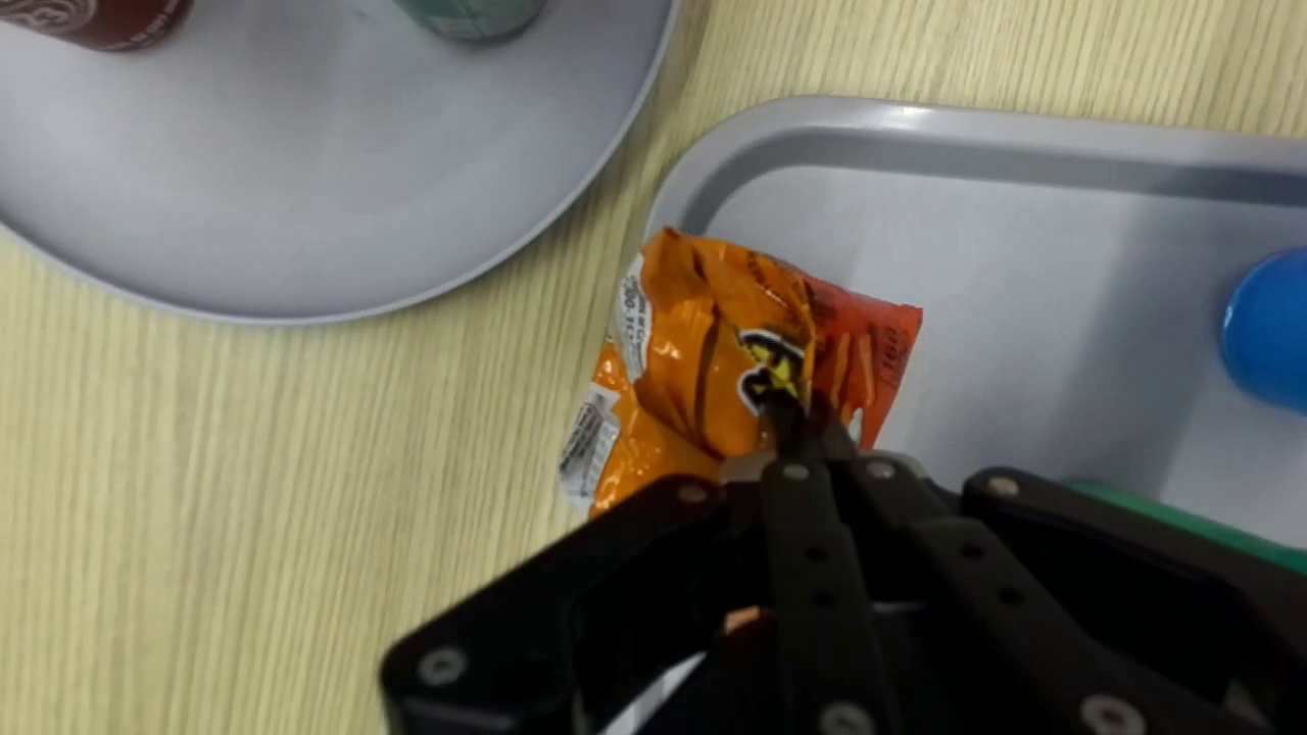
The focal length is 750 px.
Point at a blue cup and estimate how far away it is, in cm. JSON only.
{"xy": [1263, 330], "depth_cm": 24.9}
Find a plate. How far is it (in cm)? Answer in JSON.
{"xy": [288, 169], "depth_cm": 24.6}
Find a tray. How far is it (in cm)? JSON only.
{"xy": [1068, 233], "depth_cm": 25.9}
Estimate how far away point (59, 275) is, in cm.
25.2
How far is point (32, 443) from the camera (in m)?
0.261
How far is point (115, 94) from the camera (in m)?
0.240
